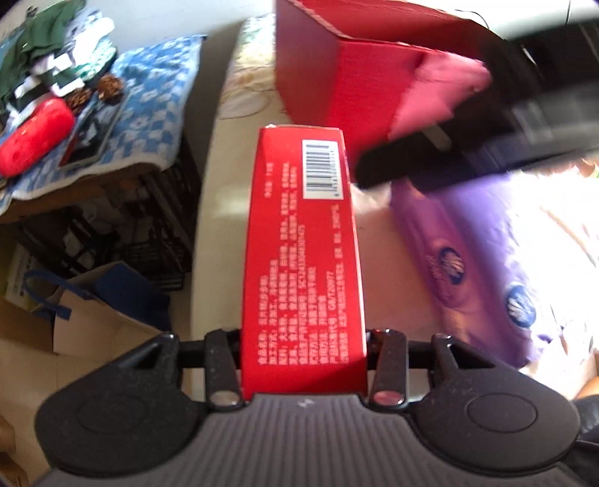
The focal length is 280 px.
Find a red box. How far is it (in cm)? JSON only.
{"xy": [302, 327], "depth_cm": 9.3}
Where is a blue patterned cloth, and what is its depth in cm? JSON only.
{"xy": [159, 75], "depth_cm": 35.0}
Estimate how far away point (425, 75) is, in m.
0.144
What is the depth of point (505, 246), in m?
0.134
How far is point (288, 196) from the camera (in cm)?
11.2
